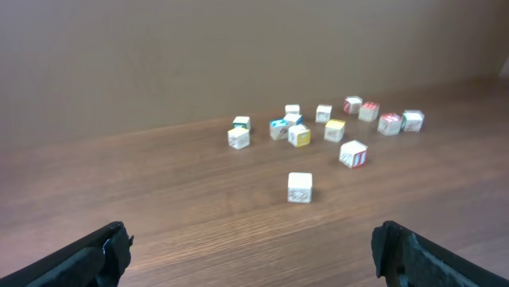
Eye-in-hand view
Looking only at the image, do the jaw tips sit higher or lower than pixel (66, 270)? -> Higher
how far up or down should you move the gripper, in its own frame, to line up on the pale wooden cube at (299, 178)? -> 0.130 metres down
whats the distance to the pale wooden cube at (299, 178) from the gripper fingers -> About 0.274 metres
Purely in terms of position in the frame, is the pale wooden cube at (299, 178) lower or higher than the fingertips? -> Higher
